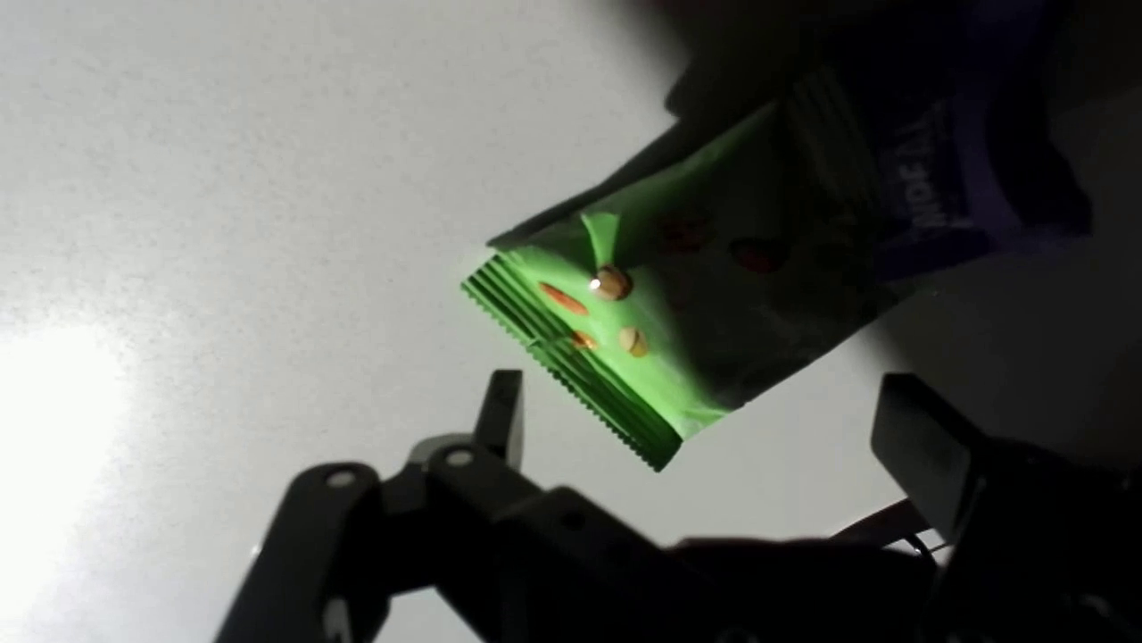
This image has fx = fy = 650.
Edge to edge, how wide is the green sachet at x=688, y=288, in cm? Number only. 9.0
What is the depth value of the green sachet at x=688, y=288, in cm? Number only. 15.9
